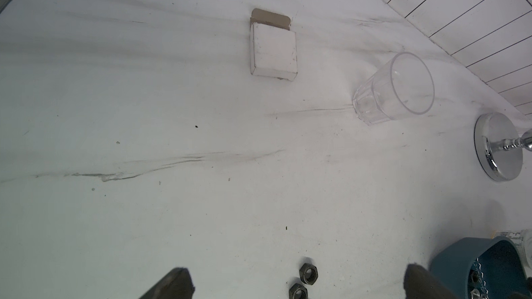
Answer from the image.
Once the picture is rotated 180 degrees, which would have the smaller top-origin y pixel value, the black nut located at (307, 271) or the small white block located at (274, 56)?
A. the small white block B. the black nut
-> B
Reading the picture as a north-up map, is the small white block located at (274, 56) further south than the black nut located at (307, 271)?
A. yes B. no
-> B
